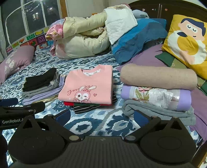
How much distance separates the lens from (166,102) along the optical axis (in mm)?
199

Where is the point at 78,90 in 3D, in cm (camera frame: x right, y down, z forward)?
(-8.3, 0.6, 32.7)

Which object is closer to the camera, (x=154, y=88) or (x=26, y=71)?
(x=154, y=88)

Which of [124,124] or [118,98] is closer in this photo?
[124,124]

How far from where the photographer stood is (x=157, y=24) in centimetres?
42.8

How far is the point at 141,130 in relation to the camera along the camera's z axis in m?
0.065

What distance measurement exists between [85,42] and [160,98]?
0.610 meters

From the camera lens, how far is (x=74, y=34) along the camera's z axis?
582mm

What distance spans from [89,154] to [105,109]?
326mm

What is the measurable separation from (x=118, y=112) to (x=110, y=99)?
86mm

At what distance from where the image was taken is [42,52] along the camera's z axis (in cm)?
127.2

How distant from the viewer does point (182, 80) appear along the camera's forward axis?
0.576ft

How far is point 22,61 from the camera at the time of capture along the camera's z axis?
880mm

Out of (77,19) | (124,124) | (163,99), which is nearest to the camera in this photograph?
(163,99)

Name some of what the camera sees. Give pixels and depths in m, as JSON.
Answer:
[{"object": "pink sweatshirt", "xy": [88, 85], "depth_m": 0.335}]

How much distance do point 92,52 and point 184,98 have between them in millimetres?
660

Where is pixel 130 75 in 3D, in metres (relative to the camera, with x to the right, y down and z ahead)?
(0.075, -0.033, 0.251)

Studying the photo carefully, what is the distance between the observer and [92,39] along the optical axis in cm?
65.0
